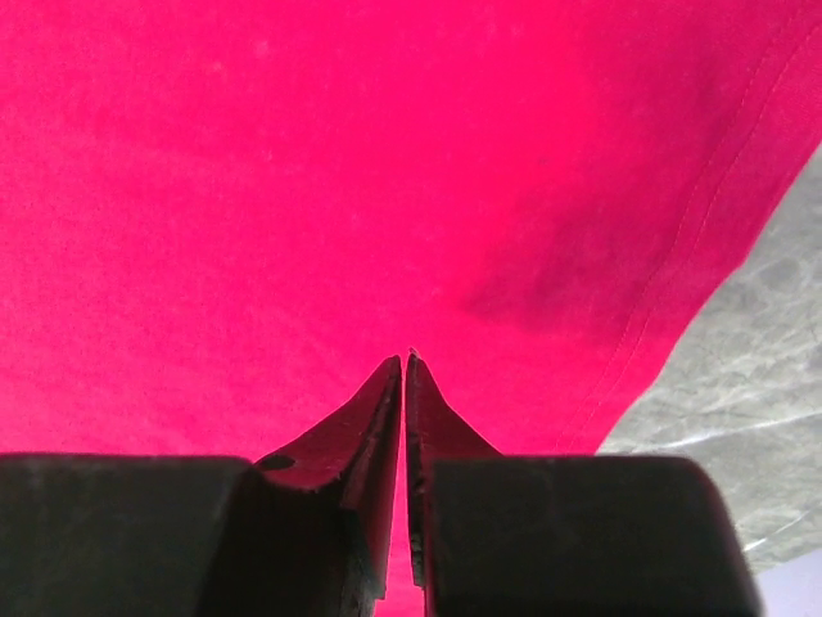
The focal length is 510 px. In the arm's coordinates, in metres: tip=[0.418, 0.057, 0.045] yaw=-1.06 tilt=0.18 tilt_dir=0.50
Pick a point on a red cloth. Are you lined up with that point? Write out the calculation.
Red cloth: at (261, 198)
Spot straight below the gripper: (406, 300)
Error right in the image ~ -0.042 m
Error up in the image ~ 0.040 m
Image right, in the arm's axes = (cos(yaw), sin(yaw)) = (cos(-1.06), sin(-1.06)) = (0.489, -0.872)
Image up, in the arm's axes = (-sin(yaw), cos(yaw)) = (0.872, 0.489)
Move = error right * image right + error up * image up = -0.042 * (0.489, -0.872) + 0.040 * (0.872, 0.489) = (0.014, 0.056) m
Goal = tip + move = (0.418, 0.057) + (0.014, 0.056) = (0.432, 0.113) m
Length of the move = sqrt(0.014**2 + 0.056**2) = 0.058 m
Lined up (within 0.02 m)? 0.058 >= 0.02, so no
